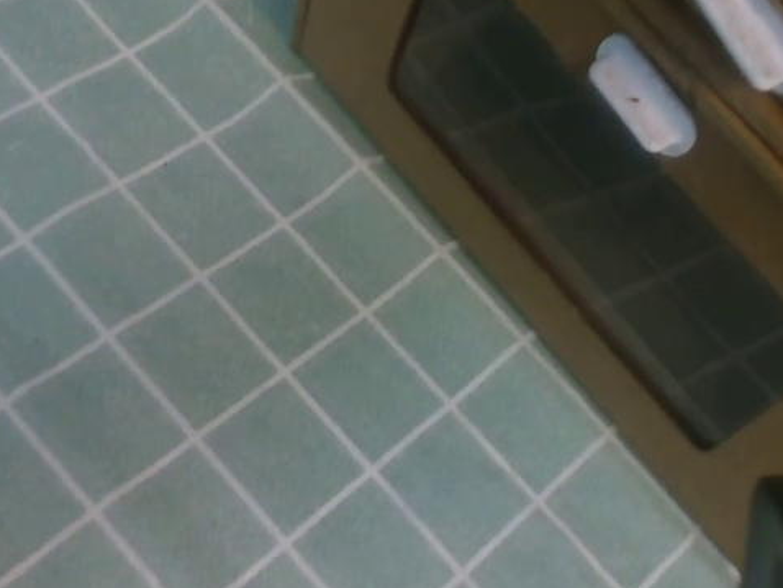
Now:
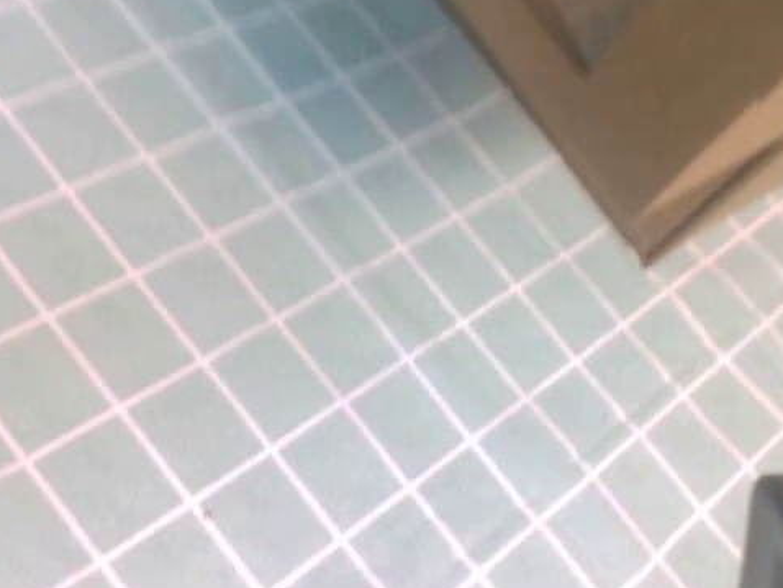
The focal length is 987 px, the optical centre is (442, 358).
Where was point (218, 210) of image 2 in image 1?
out of view
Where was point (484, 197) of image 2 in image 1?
[507, 530]
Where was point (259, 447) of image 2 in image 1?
out of view
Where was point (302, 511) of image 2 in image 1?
out of view
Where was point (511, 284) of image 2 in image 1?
out of view
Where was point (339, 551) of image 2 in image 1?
out of view
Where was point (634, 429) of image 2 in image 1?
out of view
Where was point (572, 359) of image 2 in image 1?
out of view
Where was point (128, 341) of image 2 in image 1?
out of view
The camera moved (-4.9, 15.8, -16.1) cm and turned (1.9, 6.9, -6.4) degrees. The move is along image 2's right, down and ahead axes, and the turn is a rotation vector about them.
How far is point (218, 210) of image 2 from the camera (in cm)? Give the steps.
Same point in image 1: out of view, so can't triangulate
Depth ≈ 45.0 cm
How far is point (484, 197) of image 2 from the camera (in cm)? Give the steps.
Same point in image 1: (507, 530)
Lens distortion: small
Corrected for the turn = (507, 530) rotated by (-1.9, -6.9, 6.4) degrees = (367, 564)
Shift in y = 564 − 197 = 367 px
Pixels from centre = 564 − 358 = 206 px
Depth = (focal length × move down − pixels from centre × move ahead) ÷ shift = (987 × 15.8 − 206 × (-16.1)) ÷ 367 = (15594.6 − (-3316.6)) ÷ 367 = 18911.2 ÷ 367 = 51.5 cm
